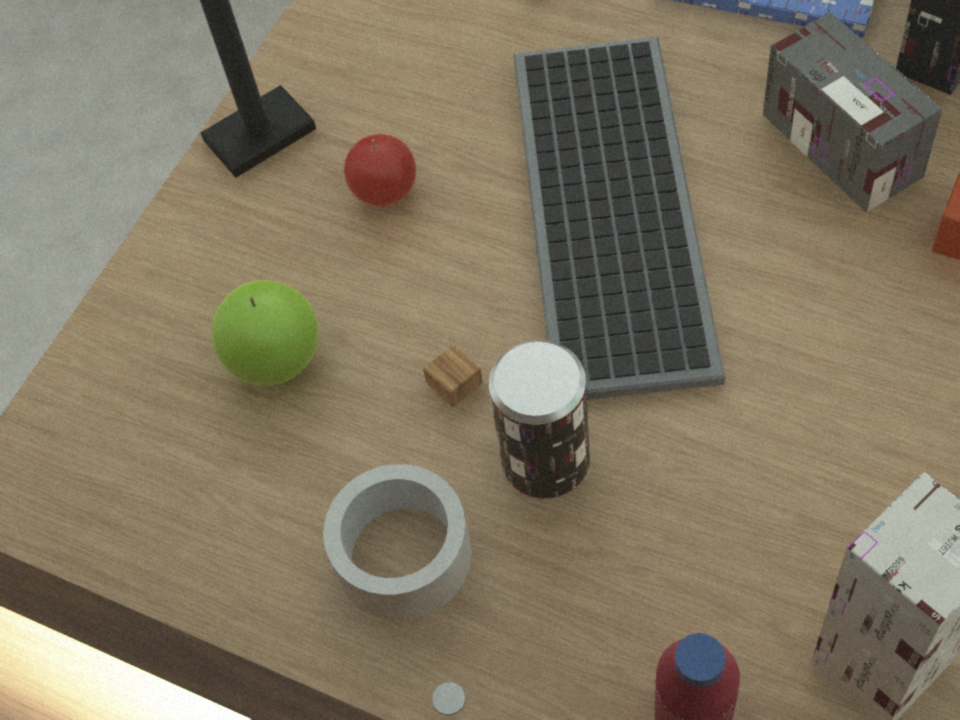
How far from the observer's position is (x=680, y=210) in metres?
1.147

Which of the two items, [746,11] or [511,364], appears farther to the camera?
[746,11]

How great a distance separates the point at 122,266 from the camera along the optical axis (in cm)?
119.0

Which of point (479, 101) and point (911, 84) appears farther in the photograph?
point (479, 101)

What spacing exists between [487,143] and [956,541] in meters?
0.583

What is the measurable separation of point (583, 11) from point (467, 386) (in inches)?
16.41

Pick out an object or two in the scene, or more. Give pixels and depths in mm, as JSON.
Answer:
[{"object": "box", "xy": [850, 111], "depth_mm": 1098}, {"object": "bottle", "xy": [696, 680], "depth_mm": 843}]

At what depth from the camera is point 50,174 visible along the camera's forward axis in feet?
7.575

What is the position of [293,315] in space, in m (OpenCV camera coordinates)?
(-0.141, -0.034, 1.066)

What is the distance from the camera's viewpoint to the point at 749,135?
1203mm

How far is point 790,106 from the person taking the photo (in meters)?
1.165

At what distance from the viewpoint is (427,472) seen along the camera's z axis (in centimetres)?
100.6

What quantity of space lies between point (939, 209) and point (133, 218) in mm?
1440

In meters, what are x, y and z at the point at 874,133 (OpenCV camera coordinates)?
(0.303, -0.174, 1.085)

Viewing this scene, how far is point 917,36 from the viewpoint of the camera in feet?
3.864

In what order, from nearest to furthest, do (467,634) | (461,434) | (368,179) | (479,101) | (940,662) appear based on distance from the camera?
(940,662), (467,634), (461,434), (368,179), (479,101)

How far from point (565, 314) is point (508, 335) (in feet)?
0.162

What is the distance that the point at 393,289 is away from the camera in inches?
45.36
